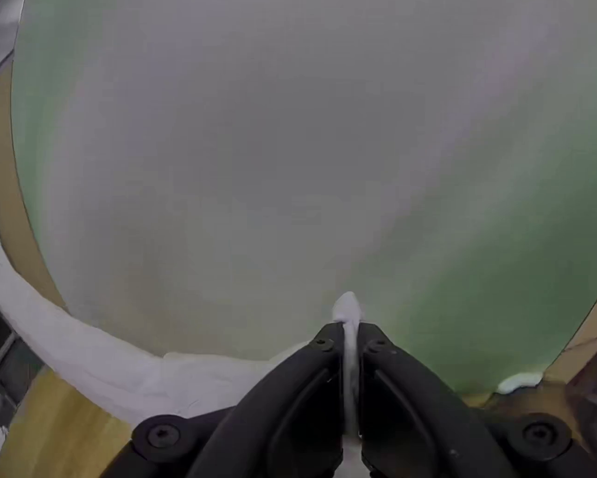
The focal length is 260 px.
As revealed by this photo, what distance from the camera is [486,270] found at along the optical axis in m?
0.260

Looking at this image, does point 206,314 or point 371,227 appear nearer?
point 371,227

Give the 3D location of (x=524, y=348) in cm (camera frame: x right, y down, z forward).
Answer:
(38.3, 21.0, 32.0)

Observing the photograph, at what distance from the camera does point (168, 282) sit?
13.73 inches

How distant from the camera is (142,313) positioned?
403mm

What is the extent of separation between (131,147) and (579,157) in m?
0.524

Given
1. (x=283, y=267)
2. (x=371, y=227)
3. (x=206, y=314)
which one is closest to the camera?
(x=371, y=227)

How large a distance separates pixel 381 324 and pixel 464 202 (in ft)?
0.616

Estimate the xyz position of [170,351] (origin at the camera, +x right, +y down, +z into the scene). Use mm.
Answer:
(-250, 214, 447)

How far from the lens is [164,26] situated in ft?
0.633

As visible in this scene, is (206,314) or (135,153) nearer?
(135,153)

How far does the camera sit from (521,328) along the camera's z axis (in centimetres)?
29.8

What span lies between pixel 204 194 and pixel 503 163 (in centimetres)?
31.5

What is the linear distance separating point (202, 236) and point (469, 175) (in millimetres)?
297

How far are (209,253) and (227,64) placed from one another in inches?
8.18

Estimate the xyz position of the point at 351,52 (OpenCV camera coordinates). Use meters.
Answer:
(0.039, -0.159, 0.185)

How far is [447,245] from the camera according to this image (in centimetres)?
25.3

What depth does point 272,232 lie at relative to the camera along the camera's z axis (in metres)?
0.281

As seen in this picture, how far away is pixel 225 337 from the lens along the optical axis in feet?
1.264

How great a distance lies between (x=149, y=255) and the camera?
332 millimetres

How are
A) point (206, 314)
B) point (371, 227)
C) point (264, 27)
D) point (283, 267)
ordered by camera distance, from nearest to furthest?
point (264, 27)
point (371, 227)
point (283, 267)
point (206, 314)

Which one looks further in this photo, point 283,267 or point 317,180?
point 283,267

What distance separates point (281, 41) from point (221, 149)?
117 millimetres
